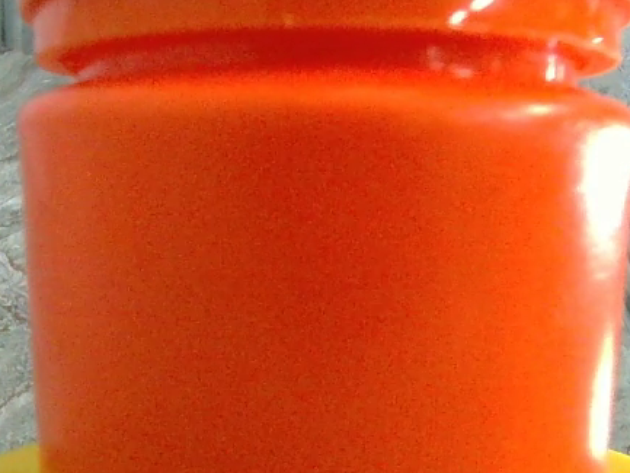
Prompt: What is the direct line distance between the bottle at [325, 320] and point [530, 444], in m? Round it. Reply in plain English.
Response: Approximately 0.02 m.

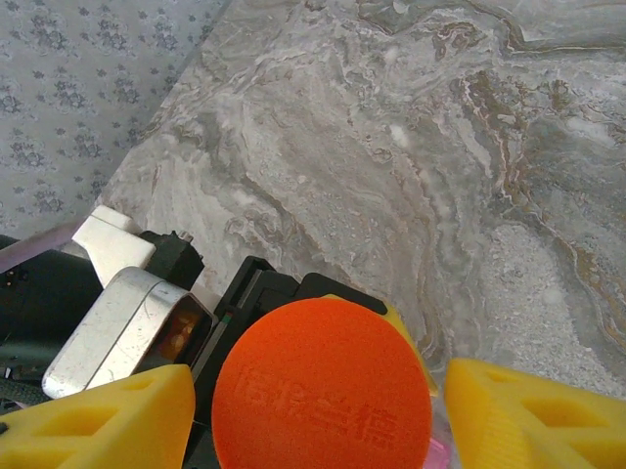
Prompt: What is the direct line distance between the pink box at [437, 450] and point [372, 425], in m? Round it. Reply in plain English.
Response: Approximately 0.22 m.

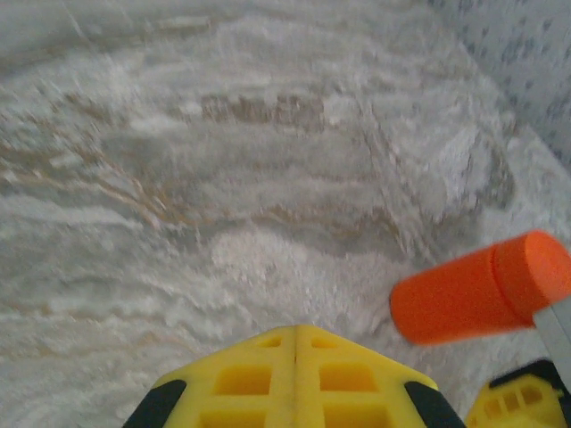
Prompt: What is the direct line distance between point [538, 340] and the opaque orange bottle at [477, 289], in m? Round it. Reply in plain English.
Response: Approximately 0.19 m.

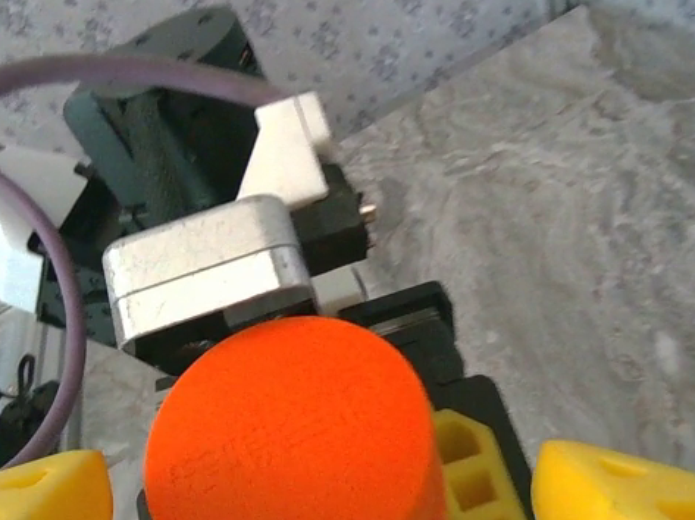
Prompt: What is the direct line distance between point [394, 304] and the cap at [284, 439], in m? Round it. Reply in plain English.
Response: Approximately 0.09 m.

